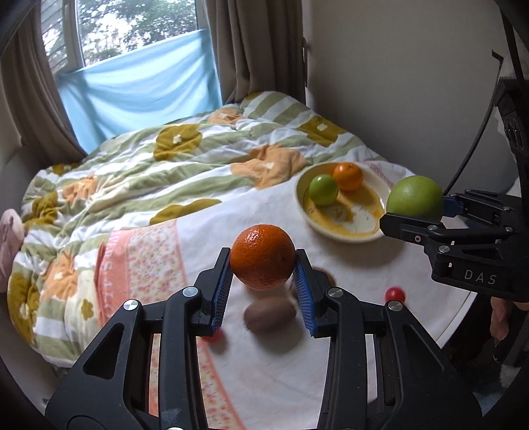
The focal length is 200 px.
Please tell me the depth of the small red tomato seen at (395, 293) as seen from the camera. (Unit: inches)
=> 8.5
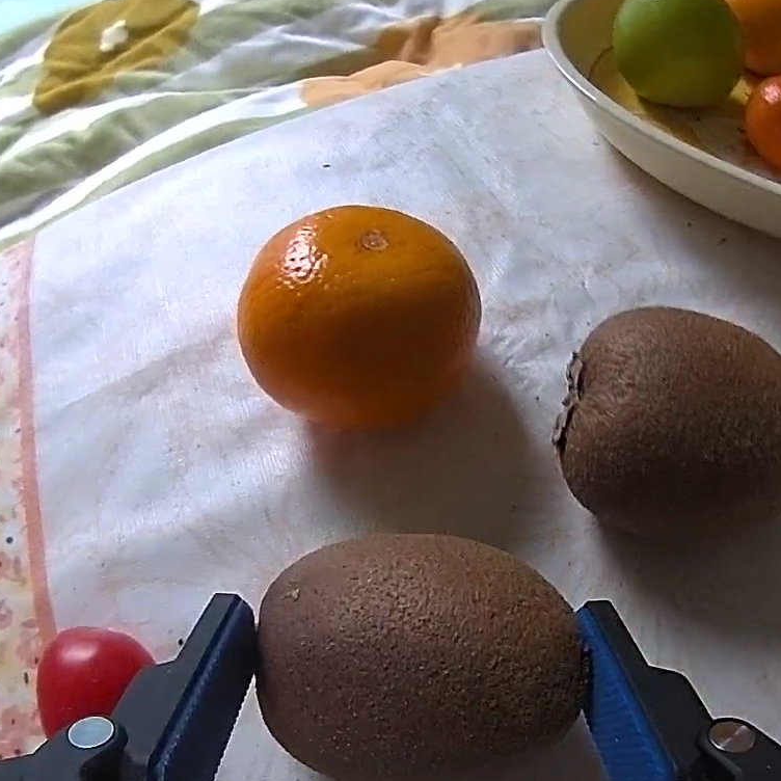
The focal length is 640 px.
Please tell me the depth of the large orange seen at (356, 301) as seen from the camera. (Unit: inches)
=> 5.1
